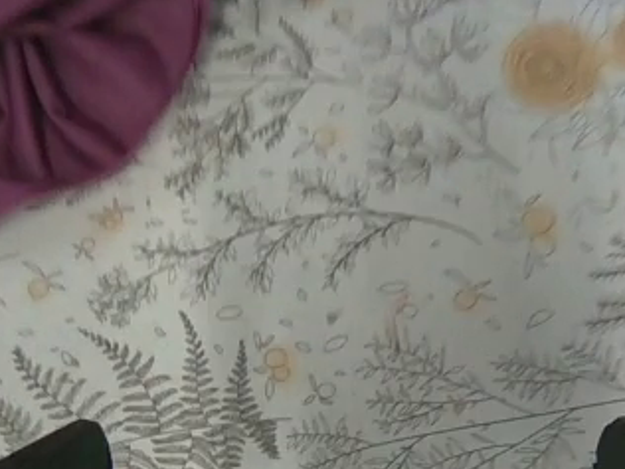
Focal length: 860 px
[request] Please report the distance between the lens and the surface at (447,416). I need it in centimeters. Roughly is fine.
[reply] About 32 cm.
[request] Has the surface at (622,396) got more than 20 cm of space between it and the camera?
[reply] yes
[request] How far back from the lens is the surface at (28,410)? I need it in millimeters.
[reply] Close to 348 mm.
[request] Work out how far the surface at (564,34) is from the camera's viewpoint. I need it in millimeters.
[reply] The surface at (564,34) sits about 358 mm away.
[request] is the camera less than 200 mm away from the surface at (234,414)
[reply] no
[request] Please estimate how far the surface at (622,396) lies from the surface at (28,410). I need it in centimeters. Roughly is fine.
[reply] Around 24 cm, point to point.
